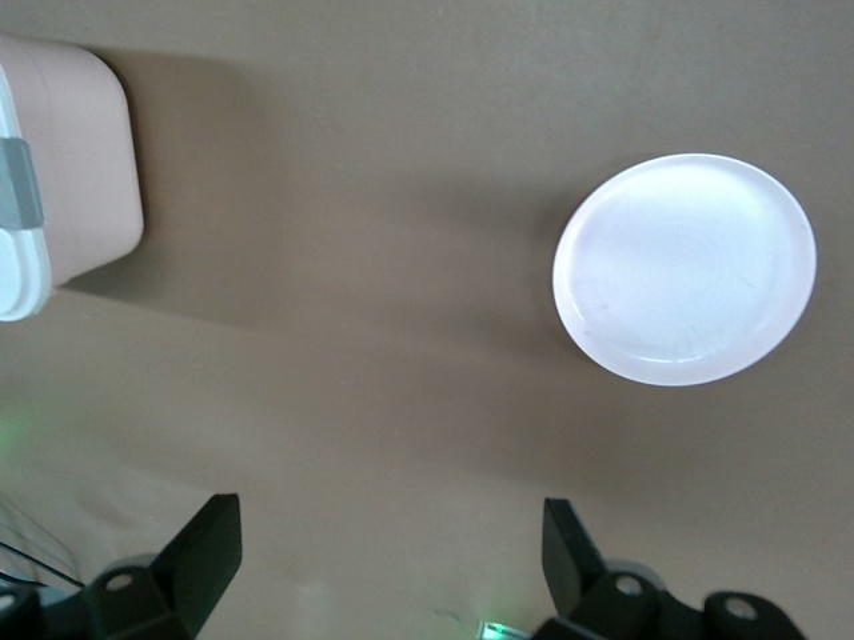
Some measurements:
the depth at the white plate at (x=686, y=256)? Give it in centimetres. A rough figure will do.

Relative to the camera, the white plate at (x=686, y=256) sits at a depth of 40 cm.

My fingers vs the white plate at (x=686, y=256): how far apart, left to right? Give it in centimetres. A rough figure will do.

The TCP must translate sideways to align with the white plate at (x=686, y=256), by 21 cm right.

Does the robot need to move its hand up or down, as its camera sees things, to point at the white plate at (x=686, y=256)?

Per the wrist feed, pointing the jaws at the white plate at (x=686, y=256) needs a move up.

